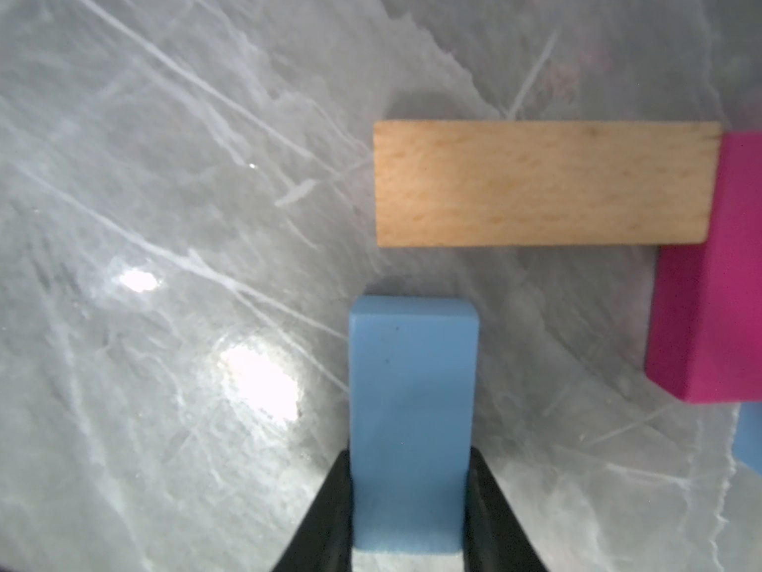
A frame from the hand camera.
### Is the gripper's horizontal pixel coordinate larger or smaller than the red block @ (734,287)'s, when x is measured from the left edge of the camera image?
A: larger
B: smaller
B

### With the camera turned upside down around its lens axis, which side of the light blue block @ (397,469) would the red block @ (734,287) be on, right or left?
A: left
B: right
A

